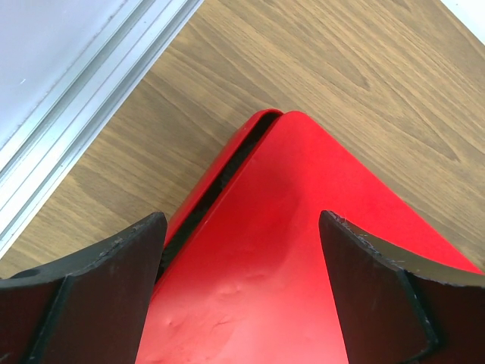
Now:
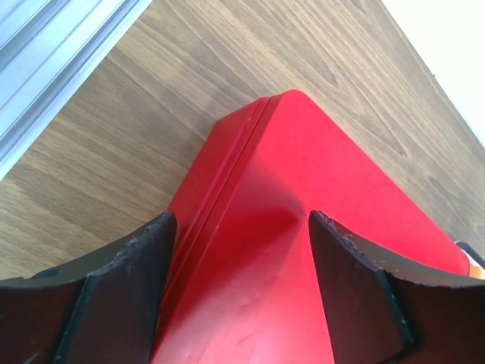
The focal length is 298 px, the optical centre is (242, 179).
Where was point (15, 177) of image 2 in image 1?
[74, 174]
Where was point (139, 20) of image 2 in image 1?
[169, 46]
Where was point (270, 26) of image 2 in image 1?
[294, 36]
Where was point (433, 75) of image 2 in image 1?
out of view
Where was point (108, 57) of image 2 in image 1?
[144, 79]
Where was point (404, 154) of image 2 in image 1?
[456, 159]
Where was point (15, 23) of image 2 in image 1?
[83, 59]
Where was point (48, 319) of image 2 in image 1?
on the gripper
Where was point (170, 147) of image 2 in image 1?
[192, 152]
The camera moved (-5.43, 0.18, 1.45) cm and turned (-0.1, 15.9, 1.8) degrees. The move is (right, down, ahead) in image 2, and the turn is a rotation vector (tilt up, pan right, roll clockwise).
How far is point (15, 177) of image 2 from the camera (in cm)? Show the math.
Match in image 1: (74, 174)
Lens distortion: small
Corrected for the turn = (74, 174) rotated by (0.1, -15.9, -1.8) degrees = (-59, 180)
Disparity in x = -59 - 15 = -74 px
Pixels from centre = -59 - 242 = -301 px
Depth = (focal length * move right - pixels from centre * move ahead) / disparity = (298 * (-5.43) - (-301) * 1.45) / (-74) = (-1618.14 - (-436.45)) / (-74) = -1181.69 / (-74) = 16.0 cm
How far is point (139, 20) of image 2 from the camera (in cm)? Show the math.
Match in image 1: (169, 46)
Lens distortion: small
Corrected for the turn = (169, 46) rotated by (0.1, -15.9, -1.8) degrees = (67, 33)
Disparity in x = 67 - 139 = -72 px
Pixels from centre = 67 - 242 = -175 px
Depth = (focal length * move right - pixels from centre * move ahead) / disparity = (298 * (-5.43) - (-175) * 1.45) / (-72) = (-1618.14 - (-253.75)) / (-72) = -1364.39 / (-72) = 18.9 cm
